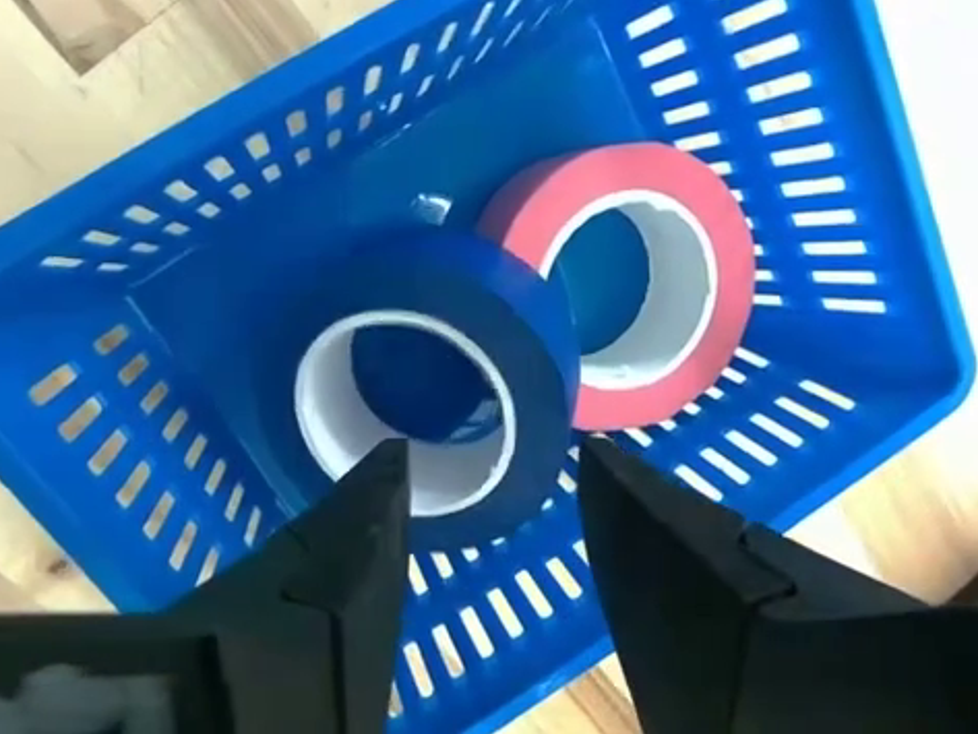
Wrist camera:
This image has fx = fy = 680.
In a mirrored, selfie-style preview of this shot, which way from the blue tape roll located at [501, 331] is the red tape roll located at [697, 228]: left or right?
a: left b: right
a: left
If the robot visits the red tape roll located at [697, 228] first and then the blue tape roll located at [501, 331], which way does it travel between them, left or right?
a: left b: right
a: left
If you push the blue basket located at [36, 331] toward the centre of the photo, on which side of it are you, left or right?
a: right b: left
b: left
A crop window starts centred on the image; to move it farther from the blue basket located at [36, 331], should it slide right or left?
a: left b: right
b: right
